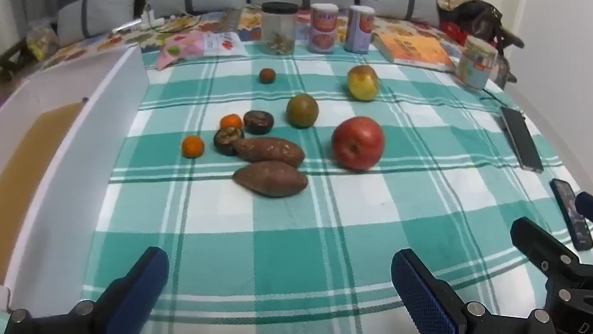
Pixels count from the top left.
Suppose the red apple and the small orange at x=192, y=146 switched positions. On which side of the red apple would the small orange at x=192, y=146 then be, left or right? Right
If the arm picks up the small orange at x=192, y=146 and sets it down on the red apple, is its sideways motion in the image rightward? Yes
